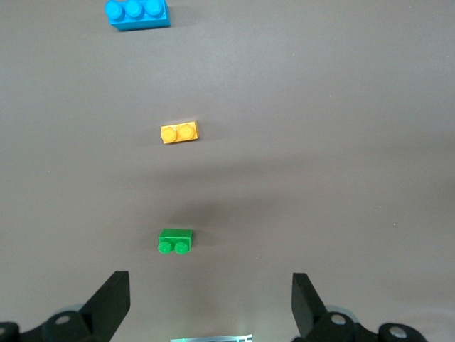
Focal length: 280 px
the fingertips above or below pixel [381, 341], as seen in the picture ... above
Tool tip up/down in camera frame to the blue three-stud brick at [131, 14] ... up
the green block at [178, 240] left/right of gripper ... left
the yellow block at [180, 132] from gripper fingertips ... 36 centimetres
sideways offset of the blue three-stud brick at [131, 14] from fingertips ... 15 centimetres to the left
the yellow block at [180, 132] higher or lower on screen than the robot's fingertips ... higher
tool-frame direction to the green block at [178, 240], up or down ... down
